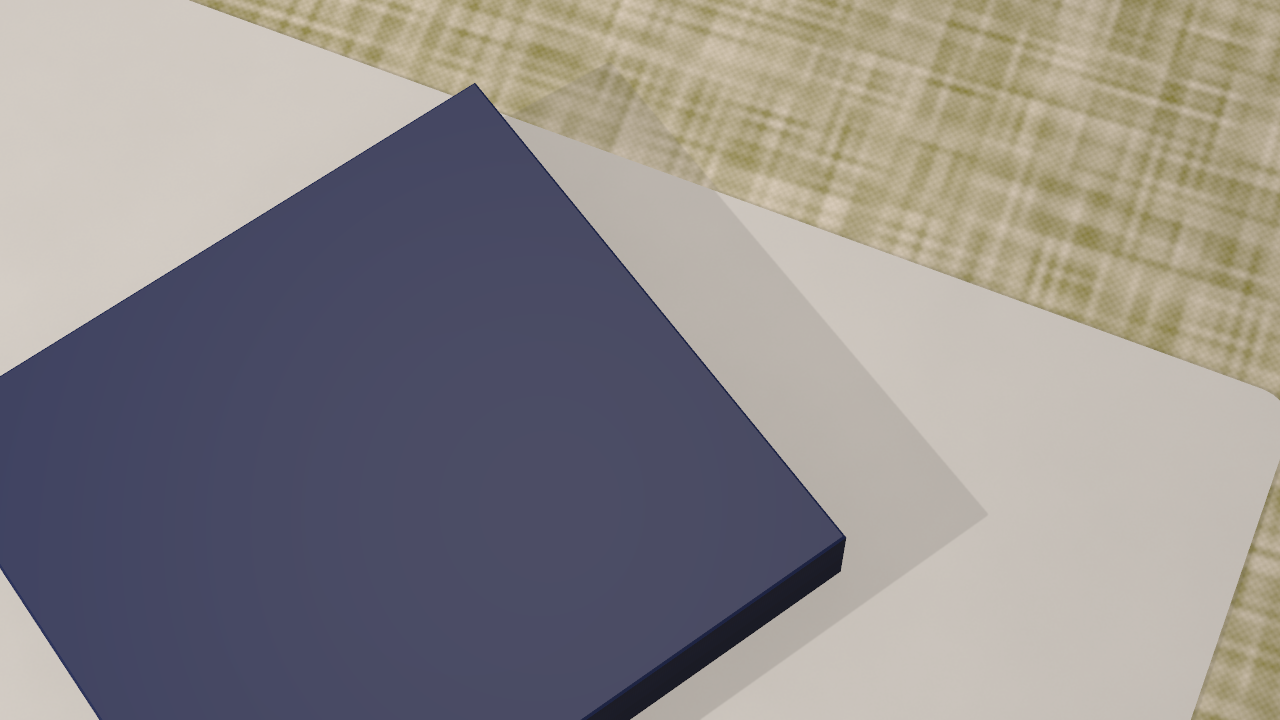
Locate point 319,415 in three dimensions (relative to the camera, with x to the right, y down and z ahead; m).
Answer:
(-0.101, 0.017, 0.786)

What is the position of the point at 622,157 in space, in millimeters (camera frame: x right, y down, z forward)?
(-6, -70, 860)

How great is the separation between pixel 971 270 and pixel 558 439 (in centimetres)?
15.9

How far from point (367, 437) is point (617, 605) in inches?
3.79

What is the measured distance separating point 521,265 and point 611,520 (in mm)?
93

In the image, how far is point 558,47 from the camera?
88.1 cm

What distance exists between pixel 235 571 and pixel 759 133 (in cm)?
24.0

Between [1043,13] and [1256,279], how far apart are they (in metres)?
0.124

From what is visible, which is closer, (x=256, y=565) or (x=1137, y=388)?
(x=256, y=565)

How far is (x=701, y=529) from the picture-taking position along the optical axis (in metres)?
0.768

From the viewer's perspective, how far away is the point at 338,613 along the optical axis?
2.488 ft

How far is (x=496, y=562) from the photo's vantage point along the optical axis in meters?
0.764

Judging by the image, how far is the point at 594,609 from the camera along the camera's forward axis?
2.485 feet

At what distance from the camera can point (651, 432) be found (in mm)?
782

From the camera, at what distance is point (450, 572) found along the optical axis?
76.3 centimetres

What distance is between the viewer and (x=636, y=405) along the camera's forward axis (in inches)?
30.95

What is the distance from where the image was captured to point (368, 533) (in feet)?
2.523

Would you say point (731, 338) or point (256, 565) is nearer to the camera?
point (256, 565)

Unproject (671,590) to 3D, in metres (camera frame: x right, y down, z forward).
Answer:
(0.010, 0.070, 0.760)

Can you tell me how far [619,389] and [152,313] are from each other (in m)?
0.152
